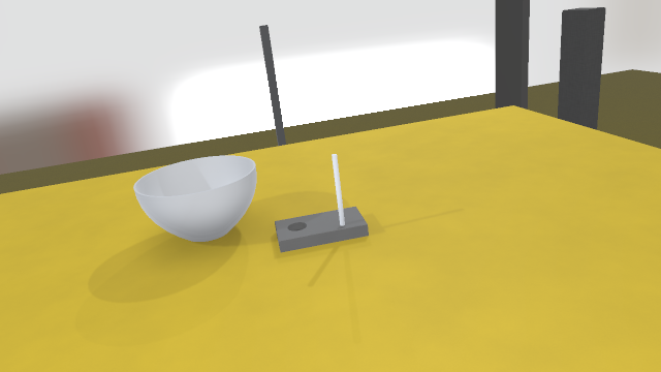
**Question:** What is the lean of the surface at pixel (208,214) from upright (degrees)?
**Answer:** 20

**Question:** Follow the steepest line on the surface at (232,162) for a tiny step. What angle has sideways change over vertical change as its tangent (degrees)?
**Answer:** 5

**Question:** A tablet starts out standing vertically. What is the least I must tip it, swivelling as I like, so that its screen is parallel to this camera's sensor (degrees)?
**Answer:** 20

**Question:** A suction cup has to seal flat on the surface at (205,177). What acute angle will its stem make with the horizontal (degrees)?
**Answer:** 18

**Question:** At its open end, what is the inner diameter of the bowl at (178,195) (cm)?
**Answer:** 10

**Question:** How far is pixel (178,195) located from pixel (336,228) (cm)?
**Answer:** 13

